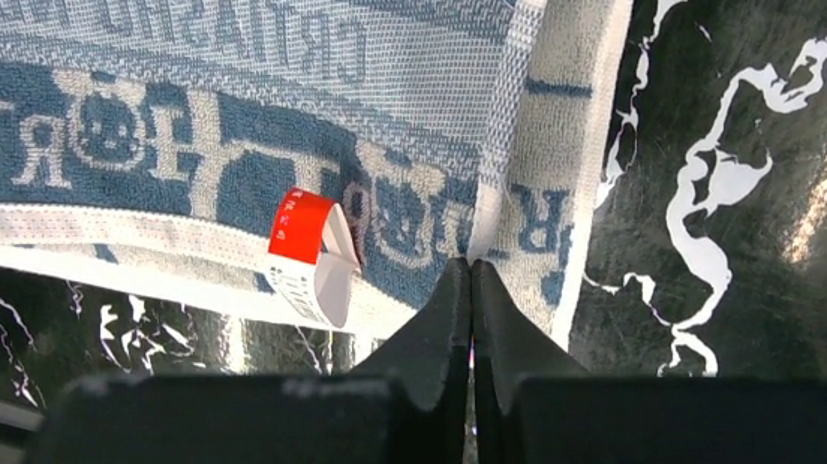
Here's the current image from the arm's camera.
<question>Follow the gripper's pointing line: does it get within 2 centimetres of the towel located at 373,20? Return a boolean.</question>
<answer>false</answer>
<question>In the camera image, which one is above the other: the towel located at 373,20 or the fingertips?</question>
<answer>the towel located at 373,20</answer>
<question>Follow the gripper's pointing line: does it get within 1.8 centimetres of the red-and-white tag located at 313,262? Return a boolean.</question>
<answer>false</answer>
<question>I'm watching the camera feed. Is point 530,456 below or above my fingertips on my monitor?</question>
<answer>below</answer>
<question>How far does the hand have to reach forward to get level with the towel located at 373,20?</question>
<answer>4.8 centimetres</answer>
